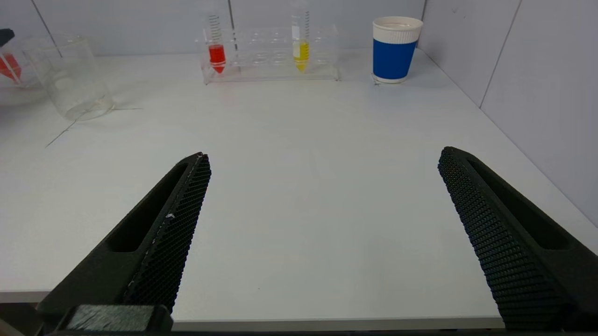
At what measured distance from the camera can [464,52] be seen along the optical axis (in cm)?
47.7

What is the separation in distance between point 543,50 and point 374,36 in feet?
0.77

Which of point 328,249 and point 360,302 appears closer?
point 360,302

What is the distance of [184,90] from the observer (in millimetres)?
518

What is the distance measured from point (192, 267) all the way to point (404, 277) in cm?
16.8

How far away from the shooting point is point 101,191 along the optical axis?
321 millimetres

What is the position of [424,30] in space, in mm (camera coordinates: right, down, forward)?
(256, -295, 629)

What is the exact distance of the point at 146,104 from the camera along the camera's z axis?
480 mm

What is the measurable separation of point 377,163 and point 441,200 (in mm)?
81

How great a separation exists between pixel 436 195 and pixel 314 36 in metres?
0.41

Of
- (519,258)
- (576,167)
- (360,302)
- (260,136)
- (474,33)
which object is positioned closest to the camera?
(519,258)

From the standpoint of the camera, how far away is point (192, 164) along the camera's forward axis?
0.358 feet

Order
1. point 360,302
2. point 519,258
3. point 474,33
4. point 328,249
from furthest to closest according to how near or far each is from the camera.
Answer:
1. point 474,33
2. point 328,249
3. point 360,302
4. point 519,258

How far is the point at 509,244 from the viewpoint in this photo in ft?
0.26

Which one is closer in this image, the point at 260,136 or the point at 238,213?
the point at 238,213

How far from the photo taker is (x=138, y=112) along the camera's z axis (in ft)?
1.51

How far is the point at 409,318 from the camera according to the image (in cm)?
20.8

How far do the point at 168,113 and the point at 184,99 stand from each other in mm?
48

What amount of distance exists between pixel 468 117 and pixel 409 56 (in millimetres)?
143

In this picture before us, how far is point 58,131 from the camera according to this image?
422 millimetres

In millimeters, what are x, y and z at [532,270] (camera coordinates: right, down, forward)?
(55, 23, 71)

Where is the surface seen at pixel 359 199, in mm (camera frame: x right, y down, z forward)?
(57, 27, 303)

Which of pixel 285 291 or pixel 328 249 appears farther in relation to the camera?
pixel 328 249
